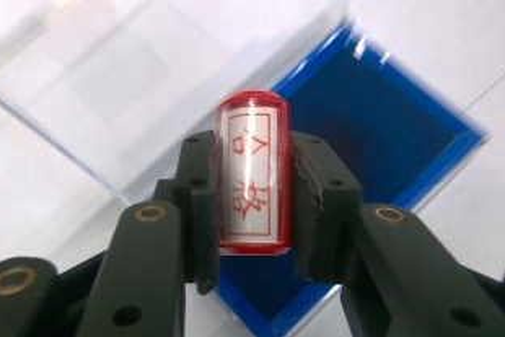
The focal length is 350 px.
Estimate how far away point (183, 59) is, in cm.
19.3
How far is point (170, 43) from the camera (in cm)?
19.5
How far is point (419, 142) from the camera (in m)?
0.157
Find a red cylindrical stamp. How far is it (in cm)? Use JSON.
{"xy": [253, 134], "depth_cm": 10.2}
